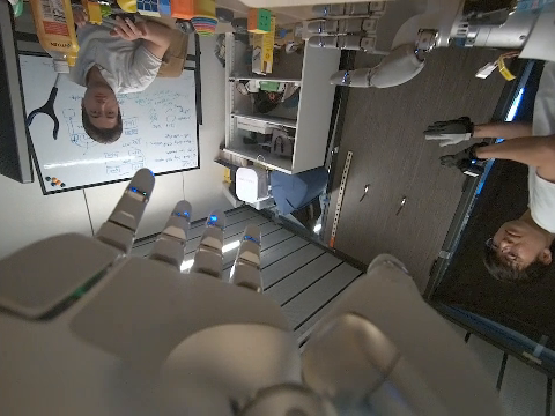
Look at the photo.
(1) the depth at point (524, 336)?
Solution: 1.73 meters
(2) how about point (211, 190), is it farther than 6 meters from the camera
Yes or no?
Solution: No
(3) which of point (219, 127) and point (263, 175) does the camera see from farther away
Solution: Point (219, 127)
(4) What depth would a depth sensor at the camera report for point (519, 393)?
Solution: 1.57 meters
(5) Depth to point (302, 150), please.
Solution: 2.07 meters
